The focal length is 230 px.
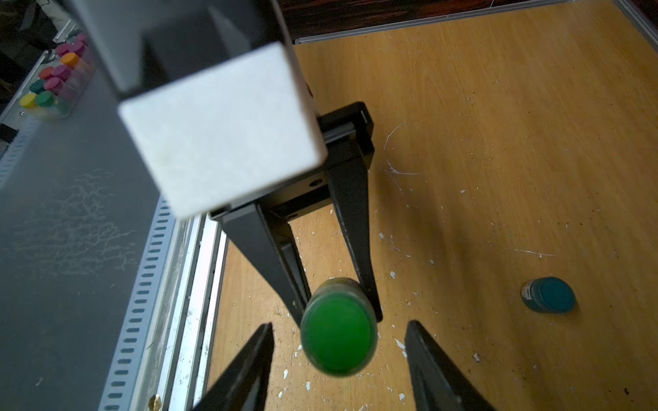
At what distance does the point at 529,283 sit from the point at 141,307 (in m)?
0.50

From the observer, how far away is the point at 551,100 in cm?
36.8

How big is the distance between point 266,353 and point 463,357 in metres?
0.26

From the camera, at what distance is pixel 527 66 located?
0.40 meters

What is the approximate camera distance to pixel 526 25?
44.0cm

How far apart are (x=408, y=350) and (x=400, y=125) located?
1.153 feet

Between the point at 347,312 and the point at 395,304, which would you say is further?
the point at 395,304

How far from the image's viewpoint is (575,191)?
30.7 centimetres

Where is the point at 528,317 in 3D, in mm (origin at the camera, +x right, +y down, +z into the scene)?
(221, 120, 260)

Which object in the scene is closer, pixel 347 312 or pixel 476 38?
pixel 347 312

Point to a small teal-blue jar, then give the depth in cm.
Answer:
(548, 295), 23.6 cm

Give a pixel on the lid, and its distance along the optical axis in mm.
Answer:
[338, 336], 93 mm

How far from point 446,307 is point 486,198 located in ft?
0.50

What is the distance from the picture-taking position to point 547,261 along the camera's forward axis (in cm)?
27.9

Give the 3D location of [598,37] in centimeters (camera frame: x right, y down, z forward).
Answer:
(47.0, -27.5, 40.6)

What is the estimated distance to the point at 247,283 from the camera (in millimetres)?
321

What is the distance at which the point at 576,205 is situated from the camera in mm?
301

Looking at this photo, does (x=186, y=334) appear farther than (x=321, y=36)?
No

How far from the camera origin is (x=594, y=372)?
0.23 meters
